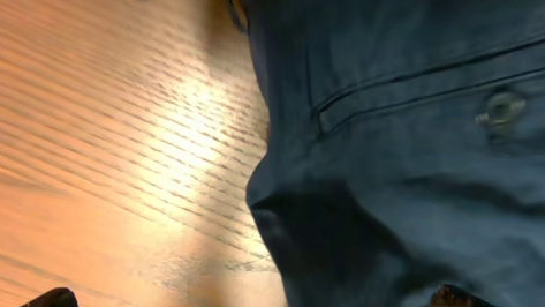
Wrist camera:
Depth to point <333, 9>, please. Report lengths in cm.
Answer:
roughly 15.1 cm
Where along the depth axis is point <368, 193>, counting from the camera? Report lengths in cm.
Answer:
roughly 18.3 cm
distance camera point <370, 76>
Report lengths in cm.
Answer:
roughly 16.1 cm
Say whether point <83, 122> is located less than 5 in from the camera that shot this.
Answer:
no
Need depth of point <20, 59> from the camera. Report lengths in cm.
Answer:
roughly 16.0 cm
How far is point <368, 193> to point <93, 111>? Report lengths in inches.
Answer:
roughly 5.3 in
